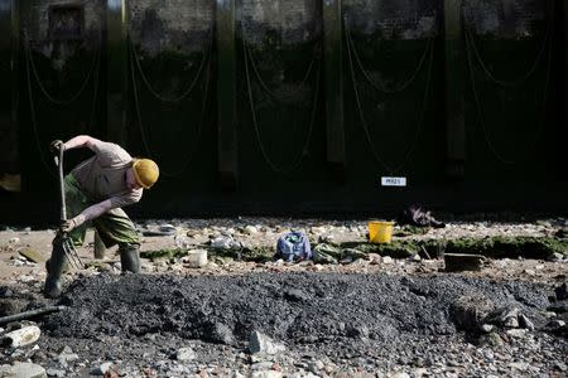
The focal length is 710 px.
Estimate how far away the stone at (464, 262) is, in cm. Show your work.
Edges: (444, 261), (484, 261)
True size ≈ 34.7 cm
Apparent size = 484 - 444 = 40 px
Depth = focal length · true size / apparent size = 710 · 34.7 / 40 = 615.9 cm
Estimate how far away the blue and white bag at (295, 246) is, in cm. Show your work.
Edges: (276, 246), (311, 246)
True size ≈ 34.1 cm
Apparent size = 311 - 276 = 35 px
Depth = focal length · true size / apparent size = 710 · 34.1 / 35 = 691.7 cm
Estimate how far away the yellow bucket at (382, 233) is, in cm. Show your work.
Edges: (368, 232), (392, 232)
True size ≈ 26.8 cm
Apparent size = 392 - 368 = 24 px
Depth = focal length · true size / apparent size = 710 · 26.8 / 24 = 792.8 cm
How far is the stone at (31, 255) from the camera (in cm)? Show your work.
Edges: (22, 248), (41, 262)
True size ≈ 24.0 cm
Apparent size = √((41 - 22)² + (262 - 248)²) = 24 px
Depth = focal length · true size / apparent size = 710 · 24.0 / 24 = 710.0 cm
